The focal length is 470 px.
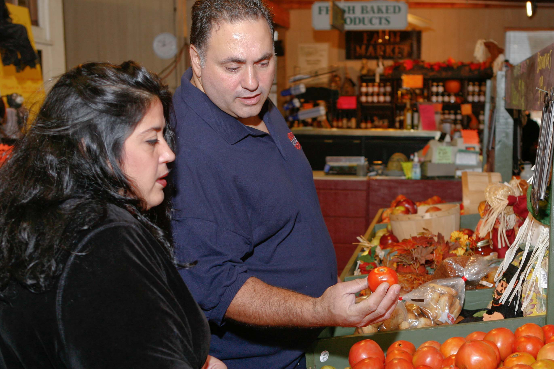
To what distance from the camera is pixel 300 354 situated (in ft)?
5.02

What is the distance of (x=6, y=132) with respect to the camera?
256 cm

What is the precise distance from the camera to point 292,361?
152 centimetres

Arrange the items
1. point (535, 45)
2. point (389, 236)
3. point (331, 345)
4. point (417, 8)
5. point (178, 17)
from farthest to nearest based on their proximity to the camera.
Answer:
point (417, 8)
point (178, 17)
point (535, 45)
point (389, 236)
point (331, 345)

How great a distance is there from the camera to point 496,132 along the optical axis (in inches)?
129

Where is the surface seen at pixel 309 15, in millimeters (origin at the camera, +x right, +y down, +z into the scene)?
(689, -3609, 10039)

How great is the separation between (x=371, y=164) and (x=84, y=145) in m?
6.05

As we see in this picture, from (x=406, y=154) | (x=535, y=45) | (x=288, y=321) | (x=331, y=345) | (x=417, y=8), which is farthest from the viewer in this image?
(x=417, y=8)

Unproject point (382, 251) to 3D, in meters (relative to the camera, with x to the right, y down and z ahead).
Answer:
(0.56, 0.35, 2.47)

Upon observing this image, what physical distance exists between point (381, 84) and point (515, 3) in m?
3.17

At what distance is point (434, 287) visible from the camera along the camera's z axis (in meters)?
1.75

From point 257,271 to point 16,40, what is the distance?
230 cm

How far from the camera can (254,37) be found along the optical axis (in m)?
1.32

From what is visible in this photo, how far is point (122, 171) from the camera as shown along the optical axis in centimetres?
87

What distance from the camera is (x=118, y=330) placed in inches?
29.5

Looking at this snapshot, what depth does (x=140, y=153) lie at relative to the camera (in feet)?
2.94

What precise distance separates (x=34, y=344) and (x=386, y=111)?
28.3 feet

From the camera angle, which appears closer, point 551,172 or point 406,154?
point 551,172

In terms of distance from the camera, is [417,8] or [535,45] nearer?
[535,45]

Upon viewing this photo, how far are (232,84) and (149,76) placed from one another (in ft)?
1.44

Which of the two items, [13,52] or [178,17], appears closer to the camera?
[13,52]

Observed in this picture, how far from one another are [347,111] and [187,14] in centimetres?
372

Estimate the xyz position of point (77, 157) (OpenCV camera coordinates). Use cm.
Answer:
(-35, -5, 82)
